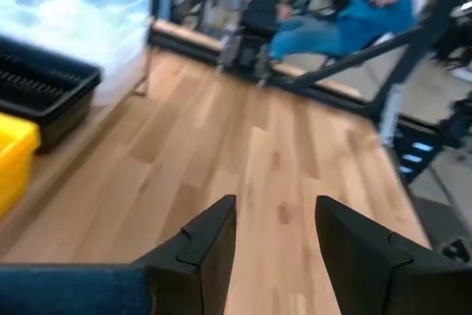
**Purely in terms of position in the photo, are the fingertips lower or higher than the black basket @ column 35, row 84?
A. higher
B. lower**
B

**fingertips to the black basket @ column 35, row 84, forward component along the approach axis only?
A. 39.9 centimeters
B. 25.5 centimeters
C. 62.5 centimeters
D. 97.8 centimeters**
B

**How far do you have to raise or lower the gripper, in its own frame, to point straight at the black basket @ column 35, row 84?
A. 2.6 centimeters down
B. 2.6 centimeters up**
B

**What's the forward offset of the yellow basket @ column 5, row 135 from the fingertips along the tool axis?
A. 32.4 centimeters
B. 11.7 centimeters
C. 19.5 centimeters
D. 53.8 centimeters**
B

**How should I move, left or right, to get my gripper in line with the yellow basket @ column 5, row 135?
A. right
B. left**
B

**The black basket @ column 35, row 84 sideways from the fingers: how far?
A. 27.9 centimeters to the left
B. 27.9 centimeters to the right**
A

